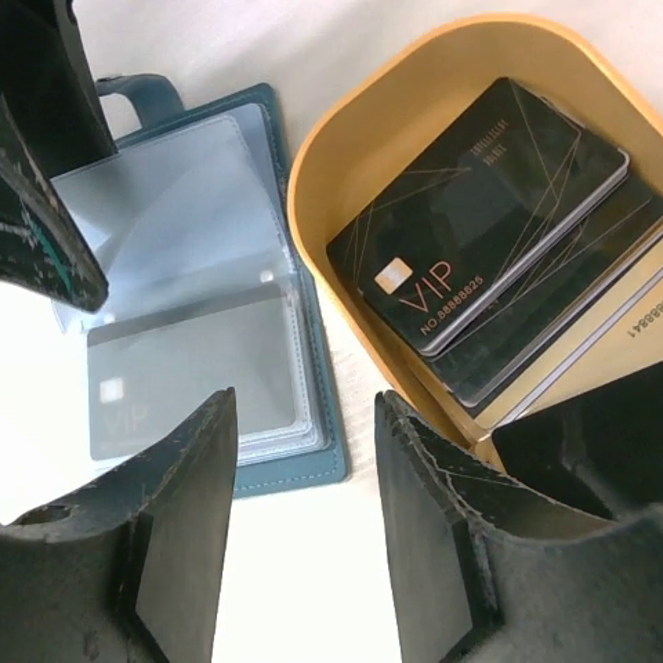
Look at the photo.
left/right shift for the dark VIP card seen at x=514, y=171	right by 7 cm
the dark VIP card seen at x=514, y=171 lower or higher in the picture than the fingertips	higher
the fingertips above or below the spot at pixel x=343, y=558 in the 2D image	above
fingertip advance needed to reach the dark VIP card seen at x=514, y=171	8 cm
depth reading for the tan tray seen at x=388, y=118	20 cm
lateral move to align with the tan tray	right by 3 cm
